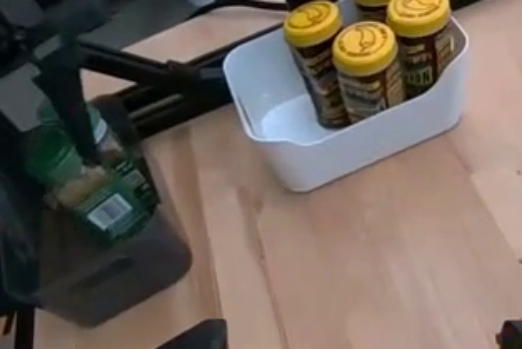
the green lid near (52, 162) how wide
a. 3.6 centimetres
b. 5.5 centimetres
a. 3.6 centimetres
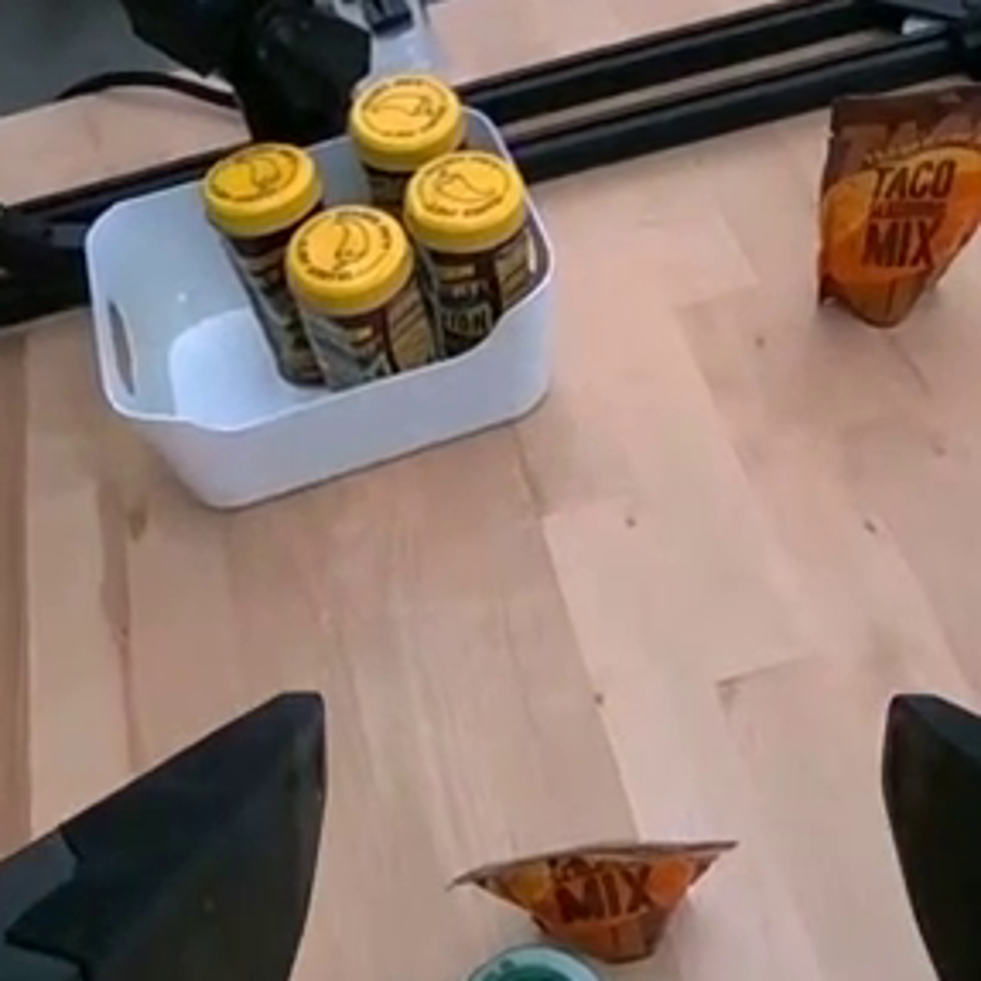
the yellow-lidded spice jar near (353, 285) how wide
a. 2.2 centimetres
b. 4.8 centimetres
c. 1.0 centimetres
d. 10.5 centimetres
b. 4.8 centimetres
